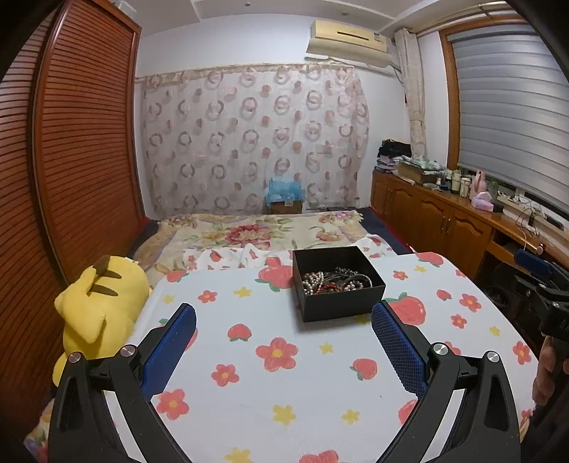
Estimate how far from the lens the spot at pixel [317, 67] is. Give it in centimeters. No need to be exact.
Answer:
164
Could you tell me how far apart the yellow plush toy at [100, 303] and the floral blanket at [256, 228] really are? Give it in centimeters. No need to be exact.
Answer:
100
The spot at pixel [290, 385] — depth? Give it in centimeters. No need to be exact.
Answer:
22
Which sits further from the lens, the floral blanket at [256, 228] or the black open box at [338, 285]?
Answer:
floral blanket
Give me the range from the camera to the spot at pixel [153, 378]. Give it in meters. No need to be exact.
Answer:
0.06
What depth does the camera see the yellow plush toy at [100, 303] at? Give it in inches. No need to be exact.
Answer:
16
